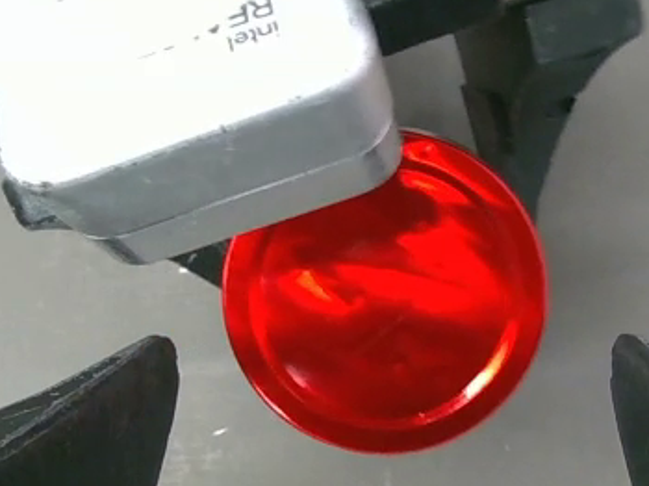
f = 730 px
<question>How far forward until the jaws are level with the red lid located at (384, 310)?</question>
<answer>0.006 metres.</answer>
